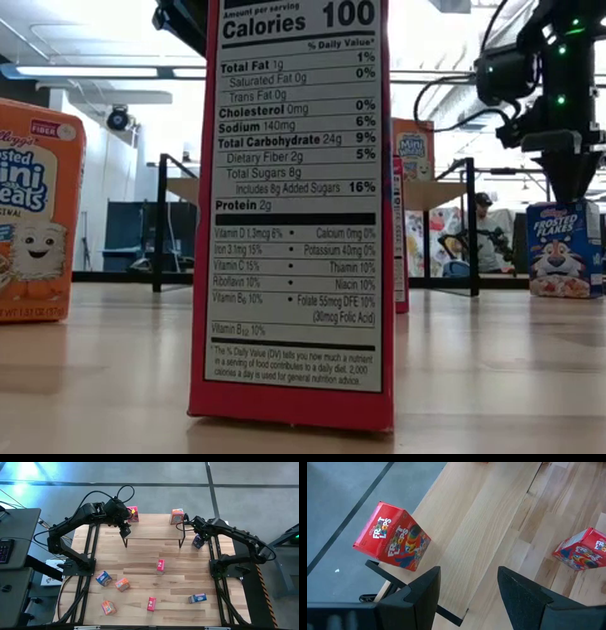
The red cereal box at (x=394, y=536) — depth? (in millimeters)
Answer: Estimated at 197 mm.
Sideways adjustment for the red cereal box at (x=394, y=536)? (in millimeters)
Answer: Just about 93 mm left.
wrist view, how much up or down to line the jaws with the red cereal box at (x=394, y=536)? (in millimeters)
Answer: 1 mm up.
